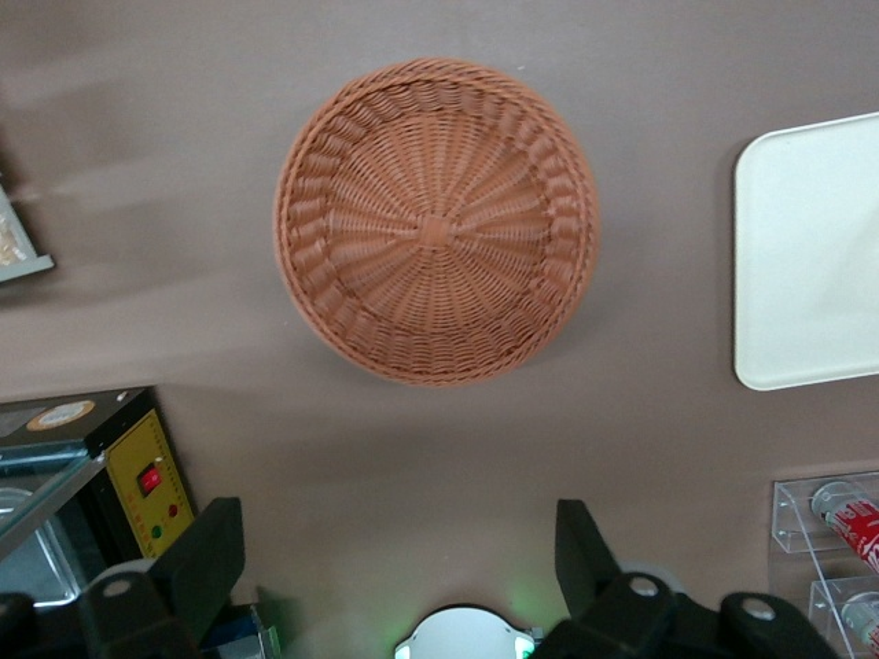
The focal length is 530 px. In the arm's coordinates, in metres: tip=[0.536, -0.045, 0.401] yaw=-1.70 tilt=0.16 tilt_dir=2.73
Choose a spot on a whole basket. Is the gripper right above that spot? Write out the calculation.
Whole basket: at (437, 221)
Going straight down, the gripper lands at: (445, 268)
Gap right in the image ≈ -0.007 m
Gap up in the image ≈ 0.045 m
Image right, in the arm's axes = (cos(yaw), sin(yaw)) = (cos(-1.70), sin(-1.70)) = (-0.129, -0.992)
Image up, in the arm's axes = (-sin(yaw), cos(yaw)) = (0.992, -0.129)
Move = gap right × image right + gap up × image up = -0.007 × (-0.129, -0.992) + 0.045 × (0.992, -0.129) = (0.046, 0.001) m
Goal = tip + move = (0.536, -0.045) + (0.046, 0.001) = (0.582, -0.044) m
Length of the move = √(0.046² + 0.001²) = 0.046 m
Lined up (within 0.02 m)? 0.046 ≥ 0.02, so no
